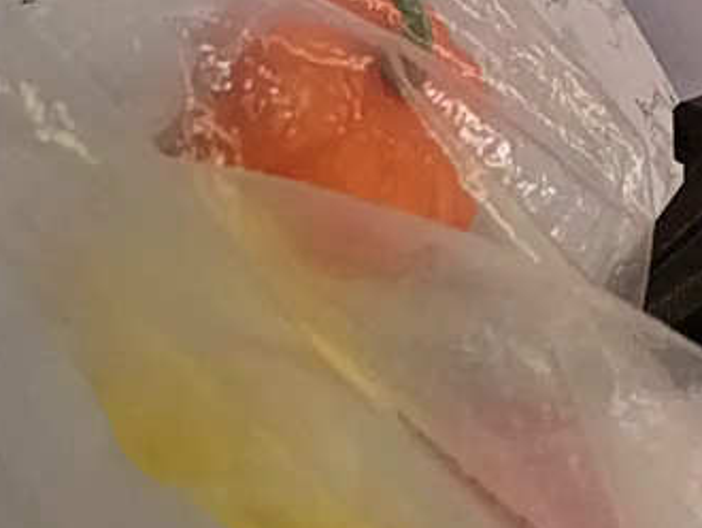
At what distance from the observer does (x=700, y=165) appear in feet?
0.540

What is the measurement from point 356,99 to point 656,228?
0.252 feet

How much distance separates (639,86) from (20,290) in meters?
0.396

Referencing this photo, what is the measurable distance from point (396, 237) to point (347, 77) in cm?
3.4

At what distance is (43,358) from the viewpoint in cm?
13.5

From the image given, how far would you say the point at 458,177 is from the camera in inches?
6.12

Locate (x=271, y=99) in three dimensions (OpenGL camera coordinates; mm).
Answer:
(-15, 32, -138)

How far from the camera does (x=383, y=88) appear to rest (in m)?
0.145

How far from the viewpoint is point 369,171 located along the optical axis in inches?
5.66

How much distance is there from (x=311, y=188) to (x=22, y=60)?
0.244 feet

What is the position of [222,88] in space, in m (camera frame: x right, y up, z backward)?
(-0.026, 0.035, -0.141)

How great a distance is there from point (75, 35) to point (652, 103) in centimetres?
37.5

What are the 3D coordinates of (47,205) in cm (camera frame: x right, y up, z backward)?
(-6.4, 1.2, -14.2)

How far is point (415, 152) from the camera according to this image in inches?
5.84

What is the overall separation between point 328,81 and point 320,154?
1.4cm

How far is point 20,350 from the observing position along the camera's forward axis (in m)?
0.132

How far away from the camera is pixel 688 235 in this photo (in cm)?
15.2

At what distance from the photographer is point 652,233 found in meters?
0.158
